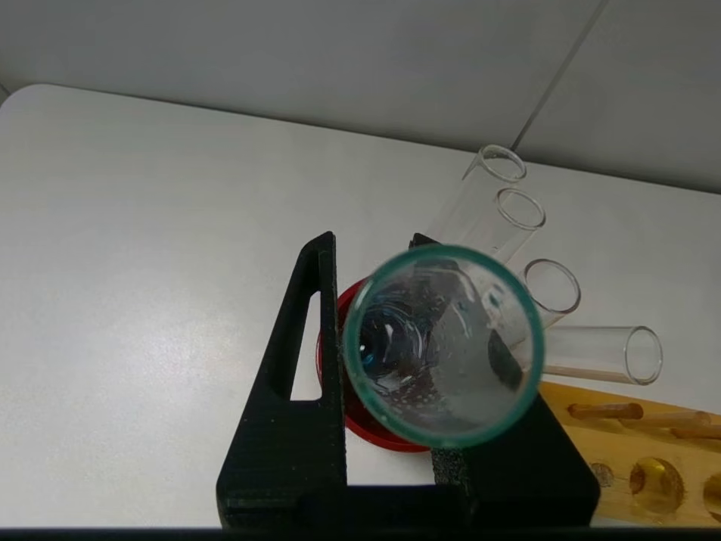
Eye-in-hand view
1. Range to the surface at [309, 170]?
353mm
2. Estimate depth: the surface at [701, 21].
236mm
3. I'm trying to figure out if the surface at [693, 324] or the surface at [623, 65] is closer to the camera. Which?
the surface at [623, 65]
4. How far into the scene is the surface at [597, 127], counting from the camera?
321mm
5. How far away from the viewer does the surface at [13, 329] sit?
309mm
